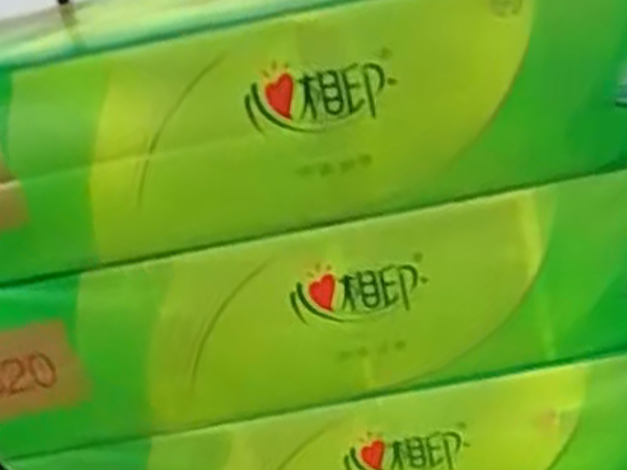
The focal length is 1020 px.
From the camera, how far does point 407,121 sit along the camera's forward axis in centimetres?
47.9

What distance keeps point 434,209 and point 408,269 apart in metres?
0.034

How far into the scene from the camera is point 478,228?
50.1cm

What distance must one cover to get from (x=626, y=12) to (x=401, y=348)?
0.203 meters

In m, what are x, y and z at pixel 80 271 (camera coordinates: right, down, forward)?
(-0.117, 0.019, 0.527)

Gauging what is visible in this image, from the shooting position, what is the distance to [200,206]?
0.496 meters

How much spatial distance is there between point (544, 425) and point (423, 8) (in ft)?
0.777

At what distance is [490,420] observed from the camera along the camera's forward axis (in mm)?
545

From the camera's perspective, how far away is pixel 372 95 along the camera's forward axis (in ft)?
1.562

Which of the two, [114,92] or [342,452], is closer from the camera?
[114,92]

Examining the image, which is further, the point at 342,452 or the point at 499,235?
the point at 342,452

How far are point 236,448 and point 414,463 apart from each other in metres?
0.099

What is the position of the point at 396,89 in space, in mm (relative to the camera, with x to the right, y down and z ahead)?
(39, -67, 477)

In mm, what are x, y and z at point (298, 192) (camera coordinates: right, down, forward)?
(-7, -20, 491)

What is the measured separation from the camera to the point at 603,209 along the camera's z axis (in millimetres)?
494

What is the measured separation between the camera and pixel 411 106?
1.563ft

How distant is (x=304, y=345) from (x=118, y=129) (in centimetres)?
14.2

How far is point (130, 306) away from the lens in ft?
1.740

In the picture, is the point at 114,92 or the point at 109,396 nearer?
the point at 114,92

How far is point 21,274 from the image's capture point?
533 millimetres

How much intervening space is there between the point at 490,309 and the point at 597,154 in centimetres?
9.7
